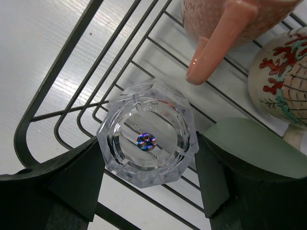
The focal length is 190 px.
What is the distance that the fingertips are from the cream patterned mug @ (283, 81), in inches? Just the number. 4.3
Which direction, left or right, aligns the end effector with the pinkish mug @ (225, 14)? right
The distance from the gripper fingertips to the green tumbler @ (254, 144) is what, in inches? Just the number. 3.3
